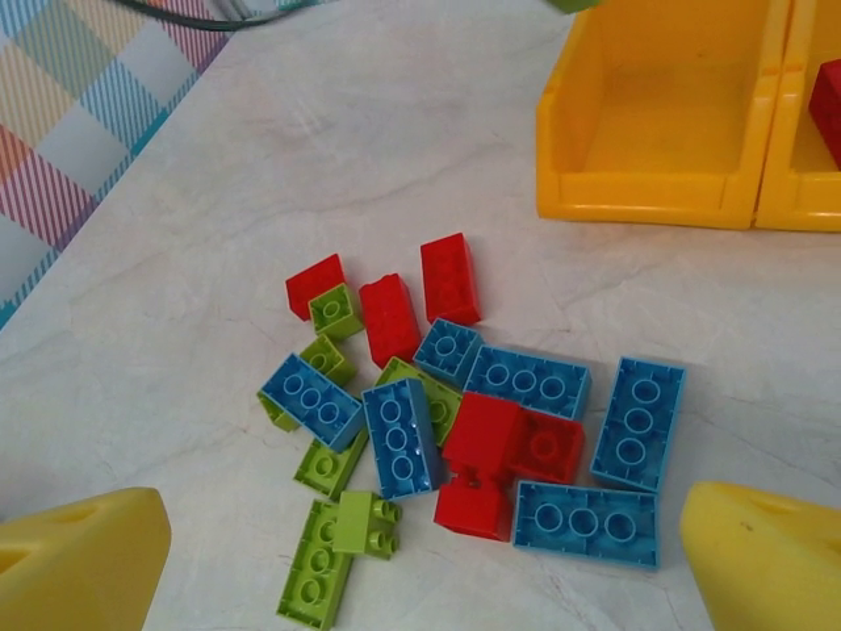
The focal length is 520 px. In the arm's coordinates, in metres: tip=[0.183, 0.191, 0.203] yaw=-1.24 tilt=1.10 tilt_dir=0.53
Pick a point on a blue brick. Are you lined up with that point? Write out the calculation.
Blue brick: at (597, 525)
Where the gripper would land if lowered vertically: (573, 607)
Offset right in the image ≈ 0.020 m
Offset up in the image ≈ 0.030 m
Image right, in the arm's axes = (cos(yaw), sin(yaw)) = (cos(-1.24), sin(-1.24)) = (0.325, -0.946)
Image up, in the arm's axes = (-sin(yaw), cos(yaw)) = (0.946, 0.325)
Move = offset right · image right + offset up · image up = 0.020 · (0.325, -0.946) + 0.030 · (0.946, 0.325) = (0.035, -0.009) m
Target = tip + move = (0.183, 0.191) + (0.035, -0.009) = (0.218, 0.182) m
Length of the move = √(0.035² + (-0.009)²) = 0.036 m
Lined up (within 0.02 m)? 0.036 ≥ 0.02, so no
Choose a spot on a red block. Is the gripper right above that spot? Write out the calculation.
Red block: at (451, 295)
Where the gripper would land if lowered vertically: (573, 607)
Offset right in the image ≈ -0.045 m
Offset up in the image ≈ 0.178 m
Image right, in the arm's axes = (cos(yaw), sin(yaw)) = (cos(-1.24), sin(-1.24)) = (0.325, -0.946)
Image up, in the arm's axes = (-sin(yaw), cos(yaw)) = (0.946, 0.325)
Move = offset right · image right + offset up · image up = -0.045 · (0.325, -0.946) + 0.178 · (0.946, 0.325) = (0.154, 0.100) m
Target = tip + move = (0.183, 0.191) + (0.154, 0.100) = (0.337, 0.291) m
Length of the move = √(0.154² + 0.100²) = 0.184 m
Lined up (within 0.02 m)? 0.184 ≥ 0.02, so no
